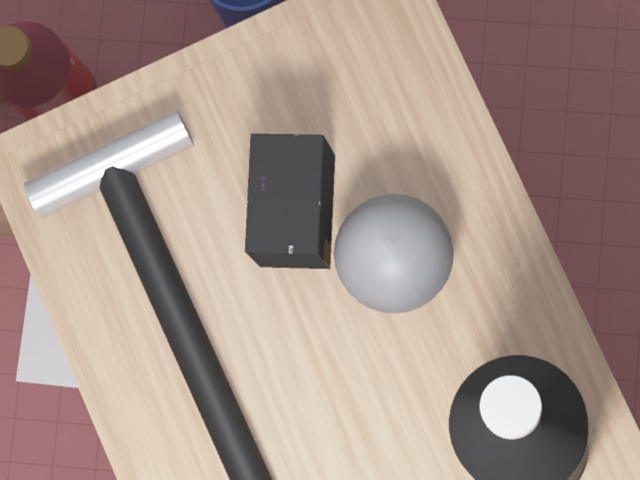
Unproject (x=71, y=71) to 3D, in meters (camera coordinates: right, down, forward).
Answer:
(-0.192, -0.130, 1.720)

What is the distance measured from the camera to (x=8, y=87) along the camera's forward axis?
5.539 ft

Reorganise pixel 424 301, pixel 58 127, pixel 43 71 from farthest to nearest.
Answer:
pixel 43 71, pixel 58 127, pixel 424 301

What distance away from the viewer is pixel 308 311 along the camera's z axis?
142.7 cm

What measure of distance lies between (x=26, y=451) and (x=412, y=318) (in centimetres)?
47.5

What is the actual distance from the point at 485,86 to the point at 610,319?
211 mm

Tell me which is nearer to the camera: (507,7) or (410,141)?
(410,141)

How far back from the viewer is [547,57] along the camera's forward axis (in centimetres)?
177.3

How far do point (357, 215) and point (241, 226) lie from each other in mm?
102

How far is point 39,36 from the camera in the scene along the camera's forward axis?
1.687 meters

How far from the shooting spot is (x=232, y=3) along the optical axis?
180.7 centimetres

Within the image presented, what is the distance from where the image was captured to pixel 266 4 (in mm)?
1700

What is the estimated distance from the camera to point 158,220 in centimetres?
144.8

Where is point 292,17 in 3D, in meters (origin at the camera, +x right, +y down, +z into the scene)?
(-0.018, -0.146, 1.459)

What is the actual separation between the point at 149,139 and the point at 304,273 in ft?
0.432

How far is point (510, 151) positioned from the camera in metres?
1.765
